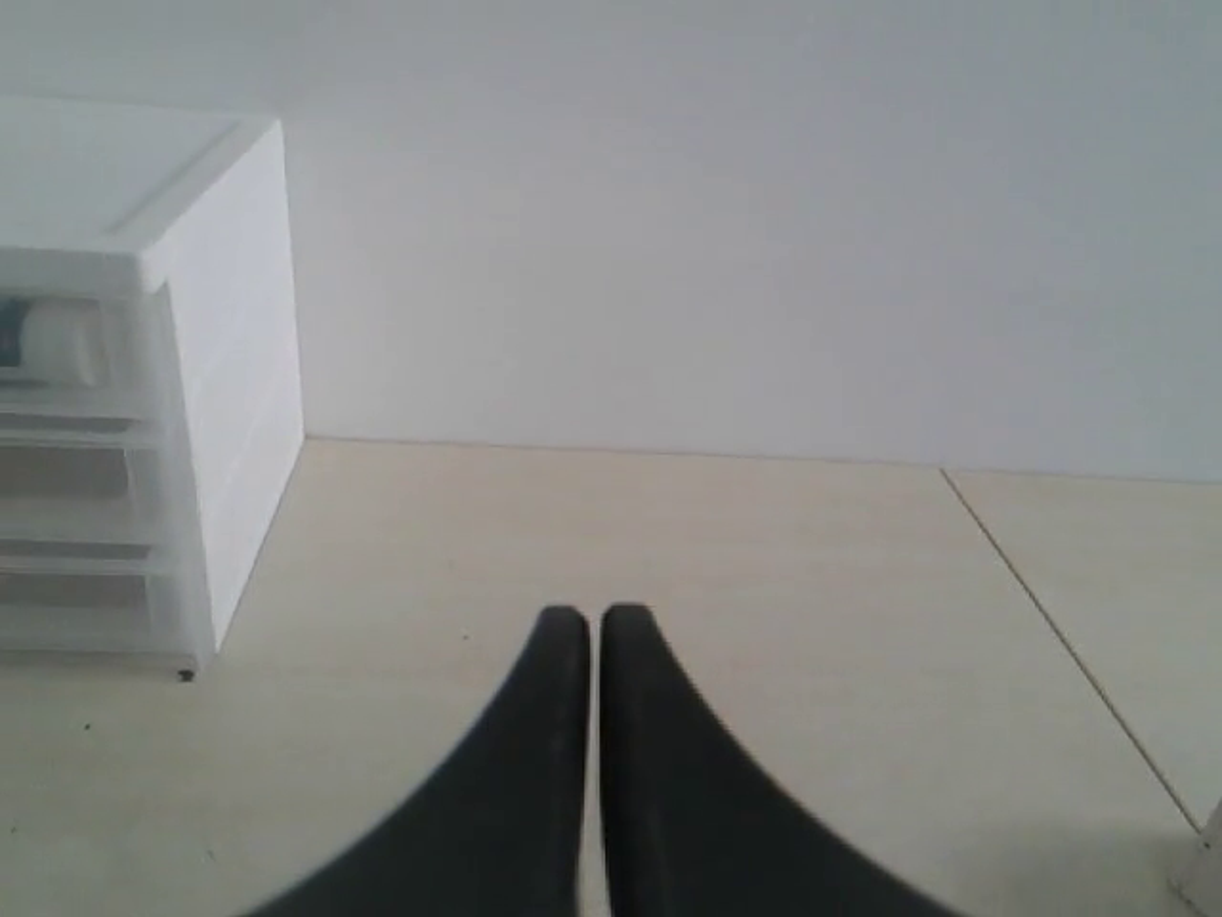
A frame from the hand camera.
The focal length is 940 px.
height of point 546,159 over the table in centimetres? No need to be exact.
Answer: It's 23 centimetres up.
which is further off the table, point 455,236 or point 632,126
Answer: It's point 632,126.
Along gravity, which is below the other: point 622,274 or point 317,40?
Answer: It's point 622,274.
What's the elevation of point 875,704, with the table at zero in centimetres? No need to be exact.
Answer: It's 0 centimetres up.
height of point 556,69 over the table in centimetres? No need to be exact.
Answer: Its height is 28 centimetres.
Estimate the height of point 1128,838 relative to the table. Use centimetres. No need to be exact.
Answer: Its height is 0 centimetres.
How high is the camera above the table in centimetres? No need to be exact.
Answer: It's 38 centimetres up.
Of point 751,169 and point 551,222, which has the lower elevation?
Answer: It's point 551,222.
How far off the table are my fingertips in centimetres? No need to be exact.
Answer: The drop is 30 centimetres.
